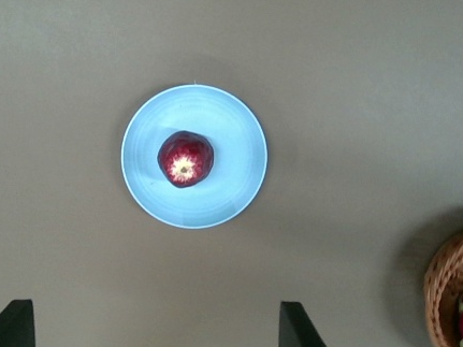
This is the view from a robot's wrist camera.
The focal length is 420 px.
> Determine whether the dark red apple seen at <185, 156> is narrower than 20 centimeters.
yes
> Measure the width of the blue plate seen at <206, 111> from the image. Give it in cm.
20.1
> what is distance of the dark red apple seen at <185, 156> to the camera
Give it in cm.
51.4
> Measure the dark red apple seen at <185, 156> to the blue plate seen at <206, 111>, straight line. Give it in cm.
9.5
